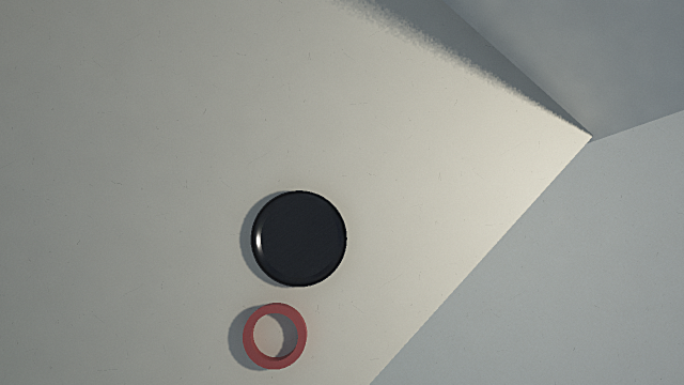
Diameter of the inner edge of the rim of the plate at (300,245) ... 16 centimetres
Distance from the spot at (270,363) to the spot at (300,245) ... 19 centimetres
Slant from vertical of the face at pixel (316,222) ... 90°
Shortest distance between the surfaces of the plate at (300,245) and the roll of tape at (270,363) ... 3 centimetres
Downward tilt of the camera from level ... 86°
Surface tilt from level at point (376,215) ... 0°
